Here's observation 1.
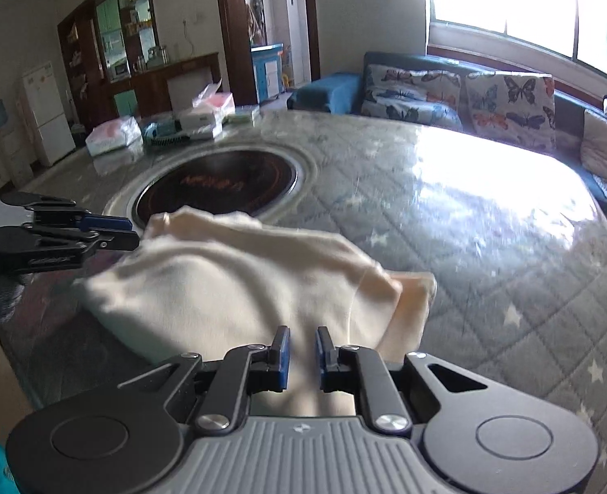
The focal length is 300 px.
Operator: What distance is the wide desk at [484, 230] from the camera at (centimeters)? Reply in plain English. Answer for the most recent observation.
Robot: The wide desk at [484, 230] has a depth from the camera of 28.5 cm.
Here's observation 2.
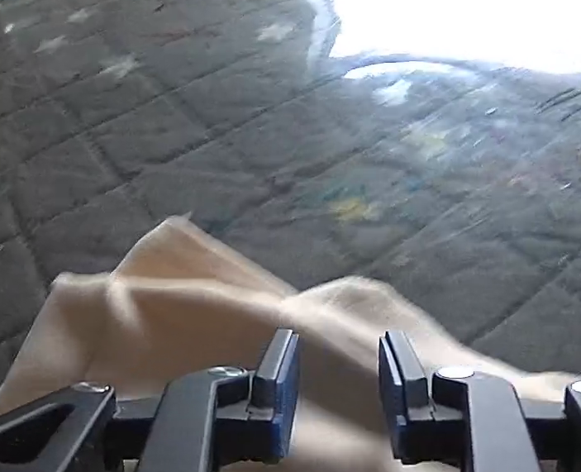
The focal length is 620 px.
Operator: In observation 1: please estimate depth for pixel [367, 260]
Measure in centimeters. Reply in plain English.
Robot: The estimated depth of pixel [367, 260] from the camera is 21.2 cm.
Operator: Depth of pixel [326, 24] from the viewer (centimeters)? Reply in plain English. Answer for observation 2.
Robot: The photo places pixel [326, 24] at a depth of 37.6 cm.
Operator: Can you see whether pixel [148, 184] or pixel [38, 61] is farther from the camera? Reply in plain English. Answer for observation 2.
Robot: When pixel [148, 184] and pixel [38, 61] are compared by camera distance, the farther is pixel [38, 61].
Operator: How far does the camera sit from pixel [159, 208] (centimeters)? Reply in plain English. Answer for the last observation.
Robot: Relative to the camera, pixel [159, 208] sits at a depth of 26.1 cm.
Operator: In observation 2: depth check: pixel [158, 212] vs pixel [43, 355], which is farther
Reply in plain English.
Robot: When pixel [158, 212] and pixel [43, 355] are compared by camera distance, the farther is pixel [158, 212].
